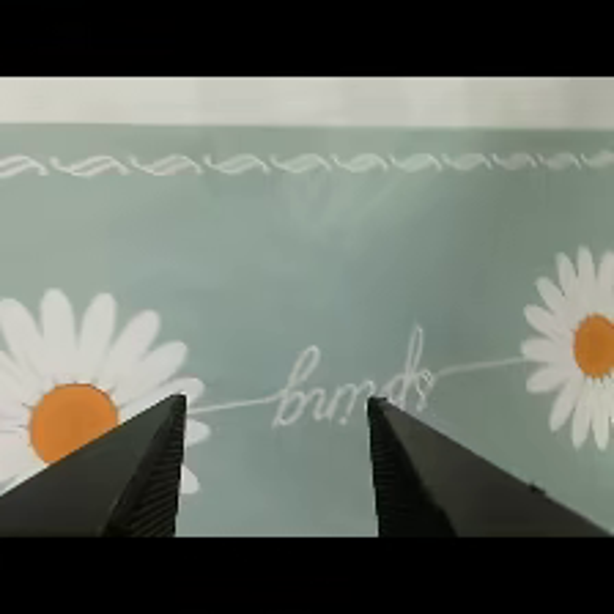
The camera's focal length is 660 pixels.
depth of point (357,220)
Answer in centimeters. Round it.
34 centimeters

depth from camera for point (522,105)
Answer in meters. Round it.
0.39 meters

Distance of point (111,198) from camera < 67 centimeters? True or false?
true

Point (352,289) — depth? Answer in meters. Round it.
0.34 meters

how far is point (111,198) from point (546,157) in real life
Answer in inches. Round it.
10 inches

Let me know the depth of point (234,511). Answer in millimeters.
312 millimeters

